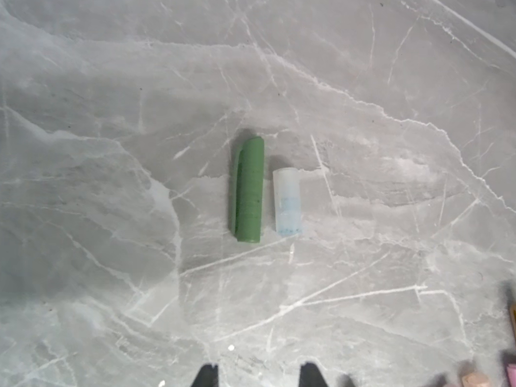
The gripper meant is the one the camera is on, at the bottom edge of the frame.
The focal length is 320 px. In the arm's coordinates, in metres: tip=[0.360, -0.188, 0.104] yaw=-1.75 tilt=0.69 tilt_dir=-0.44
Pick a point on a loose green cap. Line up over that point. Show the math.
Loose green cap: pixel (249, 189)
Where the gripper would land: (223, 330)
Offset right in the picture ≈ 0.012 m
Offset up in the picture ≈ 0.073 m
Picture right, in the arm's axes = (cos(yaw), sin(yaw)) = (cos(-1.75), sin(-1.75)) = (-0.178, -0.984)
Picture up, in the arm's axes = (-sin(yaw), cos(yaw)) = (0.984, -0.178)
Move = offset right × picture right + offset up × picture up = 0.012 × (-0.178, -0.984) + 0.073 × (0.984, -0.178) = (0.070, -0.025) m
New position = tip + move = (0.360, -0.188) + (0.070, -0.025) = (0.430, -0.213) m
Distance to move = √(0.070² + (-0.025)²) = 0.074 m
Lined up already (within 0.02 m)? 0.074 ≥ 0.02, so no
